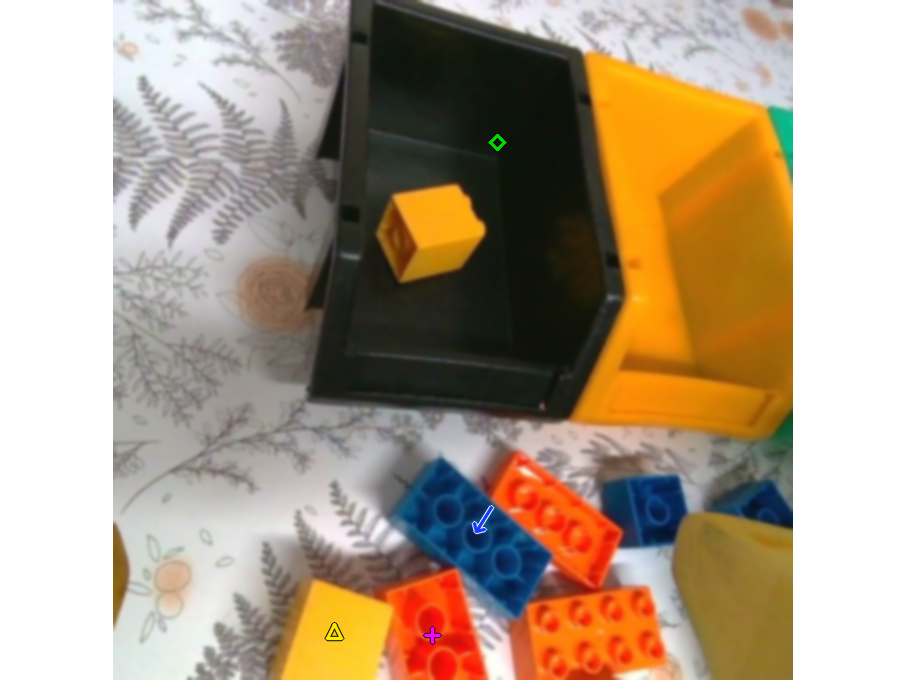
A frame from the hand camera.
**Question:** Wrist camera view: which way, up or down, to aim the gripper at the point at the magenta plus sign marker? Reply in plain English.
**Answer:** Camera frame says down.

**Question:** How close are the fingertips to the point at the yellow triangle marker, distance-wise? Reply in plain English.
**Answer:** About 120 millimeters straight-line.

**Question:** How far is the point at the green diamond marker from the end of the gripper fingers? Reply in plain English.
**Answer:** It's 281 millimeters.

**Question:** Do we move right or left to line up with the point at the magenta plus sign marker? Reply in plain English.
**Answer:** Confirmed: right.

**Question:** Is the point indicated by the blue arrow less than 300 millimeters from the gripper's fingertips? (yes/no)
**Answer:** yes

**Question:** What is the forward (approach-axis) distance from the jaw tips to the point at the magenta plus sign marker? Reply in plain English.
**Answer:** About 71 millimeters along the axis.

